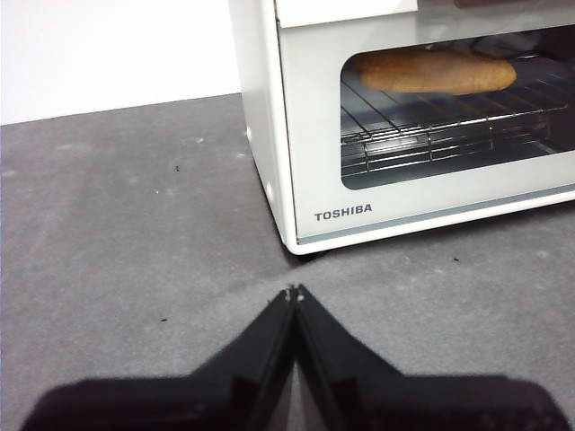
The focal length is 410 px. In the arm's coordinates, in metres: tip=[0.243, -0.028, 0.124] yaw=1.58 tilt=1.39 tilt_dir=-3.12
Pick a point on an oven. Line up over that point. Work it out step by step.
Oven: pixel (311, 108)
Where the gripper would land: below the image
Error right in the image ≈ 0.010 m
Error up in the image ≈ 0.141 m
Image right, in the arm's axes = (cos(yaw), sin(yaw)) = (cos(1.58), sin(1.58)) = (-0.009, 1.000)
Image up, in the arm's axes = (-sin(yaw), cos(yaw)) = (-1.000, -0.009)
Move = error right × image right + error up × image up = 0.010 × (-0.009, 1.000) + 0.141 × (-1.000, -0.009) = (-0.141, 0.009) m
Goal = tip + move = (0.243, -0.028) + (-0.141, 0.009) = (0.102, -0.019) m
Length of the move = √((-0.141)² + 0.009²) = 0.141 m
Lined up to begin with (within 0.02 m)? 0.141 ≥ 0.02, so no
